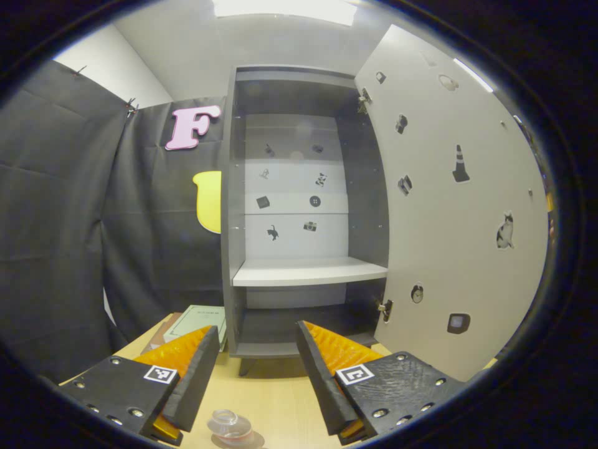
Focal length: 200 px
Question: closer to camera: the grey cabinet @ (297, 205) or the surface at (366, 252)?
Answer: The surface at (366, 252), I think.

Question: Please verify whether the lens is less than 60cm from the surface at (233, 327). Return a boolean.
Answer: True

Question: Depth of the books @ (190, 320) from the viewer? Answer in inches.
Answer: Around 20.4in.

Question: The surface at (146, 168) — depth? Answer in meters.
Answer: Around 0.764m.

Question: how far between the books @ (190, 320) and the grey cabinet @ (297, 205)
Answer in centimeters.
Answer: I'd say 58.3cm.

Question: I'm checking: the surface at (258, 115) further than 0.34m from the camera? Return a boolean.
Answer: True

